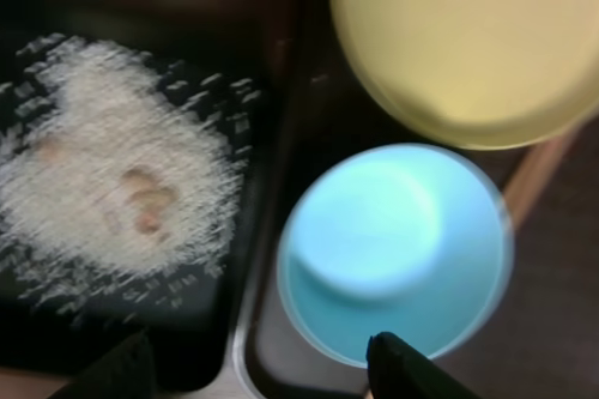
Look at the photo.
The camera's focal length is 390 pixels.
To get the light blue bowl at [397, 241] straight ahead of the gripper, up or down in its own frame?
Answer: down
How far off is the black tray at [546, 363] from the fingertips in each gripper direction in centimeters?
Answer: right 20.5, then down 14.2, then forward 12.9
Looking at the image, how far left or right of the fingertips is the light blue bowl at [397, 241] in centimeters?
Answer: right 8.6
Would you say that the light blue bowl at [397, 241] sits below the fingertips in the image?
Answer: no
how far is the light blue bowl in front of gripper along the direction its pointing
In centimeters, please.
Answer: 13.8
